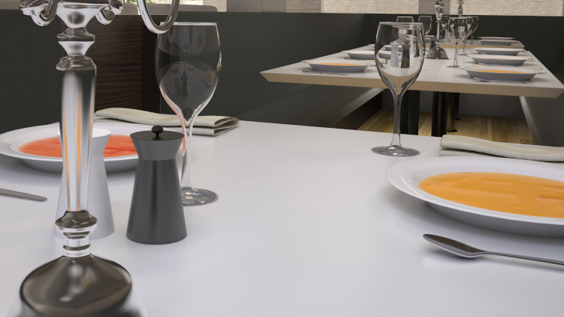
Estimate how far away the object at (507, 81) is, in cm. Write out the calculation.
Endpoints: (472, 78), (526, 82)
Physical span ≈ 19.9 cm
Span in the image = √((526 − 472)² + (82 − 78)²) = 54 px
Focal length ≈ 660 px
Distance from the camera = focal length × physical span ÷ span in the image = 660 × 19.9 ÷ 54 = 243.2 cm
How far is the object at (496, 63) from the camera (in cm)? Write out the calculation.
Endpoints: (476, 62), (522, 63)
Physical span ≈ 21.9 cm
Span in the image = √((522 − 476)² + (63 − 62)²) = 46 px
Distance from the camera = focal length × physical span ÷ span in the image = 660 × 21.9 ÷ 46 = 314.2 cm
